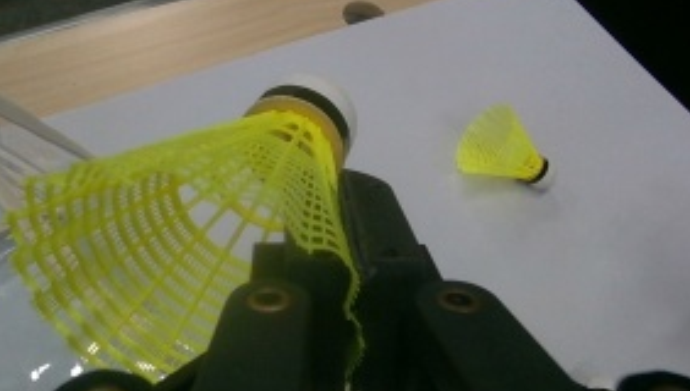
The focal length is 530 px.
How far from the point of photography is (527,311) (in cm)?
43.0

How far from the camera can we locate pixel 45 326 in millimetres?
318

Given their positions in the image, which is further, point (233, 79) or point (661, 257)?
point (661, 257)

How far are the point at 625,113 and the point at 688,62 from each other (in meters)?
0.451

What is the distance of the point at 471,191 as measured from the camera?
0.470 metres

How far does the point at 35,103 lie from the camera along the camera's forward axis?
40.7 centimetres

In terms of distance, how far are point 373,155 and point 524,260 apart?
15.0 cm

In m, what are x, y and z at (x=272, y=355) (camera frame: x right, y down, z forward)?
(-0.008, 0.018, 0.061)

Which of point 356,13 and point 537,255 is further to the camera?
point 356,13

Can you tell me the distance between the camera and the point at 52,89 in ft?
1.375

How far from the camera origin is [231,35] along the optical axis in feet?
1.651

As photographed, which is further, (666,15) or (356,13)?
(666,15)

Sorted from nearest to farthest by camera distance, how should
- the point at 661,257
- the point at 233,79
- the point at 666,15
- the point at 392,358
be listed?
the point at 392,358, the point at 233,79, the point at 661,257, the point at 666,15

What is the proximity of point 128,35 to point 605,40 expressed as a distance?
513 mm

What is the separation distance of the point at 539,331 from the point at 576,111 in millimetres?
242

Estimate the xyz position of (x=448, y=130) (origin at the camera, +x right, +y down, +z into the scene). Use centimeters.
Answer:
(9.3, -5.9, 49.6)

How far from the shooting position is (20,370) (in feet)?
0.995

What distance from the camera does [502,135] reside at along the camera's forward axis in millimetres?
447

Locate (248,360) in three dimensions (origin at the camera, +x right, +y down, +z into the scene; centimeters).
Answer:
(-1.1, 1.9, 6.0)

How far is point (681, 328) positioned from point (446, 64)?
30.1 cm

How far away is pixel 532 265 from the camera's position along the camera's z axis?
0.451 metres

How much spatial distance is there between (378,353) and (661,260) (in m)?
0.491

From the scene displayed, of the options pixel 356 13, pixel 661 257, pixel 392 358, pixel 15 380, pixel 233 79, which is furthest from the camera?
pixel 356 13
